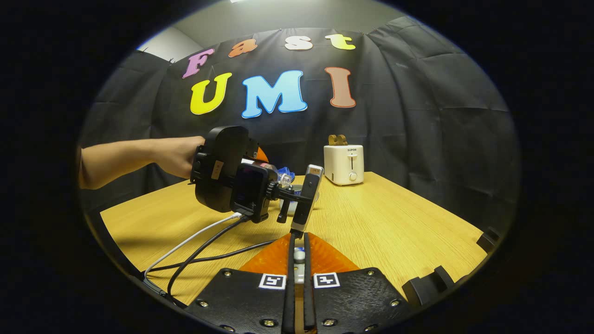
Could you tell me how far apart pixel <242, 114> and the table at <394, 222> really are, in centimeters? 81.3
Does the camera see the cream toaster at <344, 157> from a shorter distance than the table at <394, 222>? no
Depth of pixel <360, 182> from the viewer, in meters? 0.528
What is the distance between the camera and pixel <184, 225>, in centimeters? 26.7
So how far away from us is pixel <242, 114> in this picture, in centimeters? 69.8
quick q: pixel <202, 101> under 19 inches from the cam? no
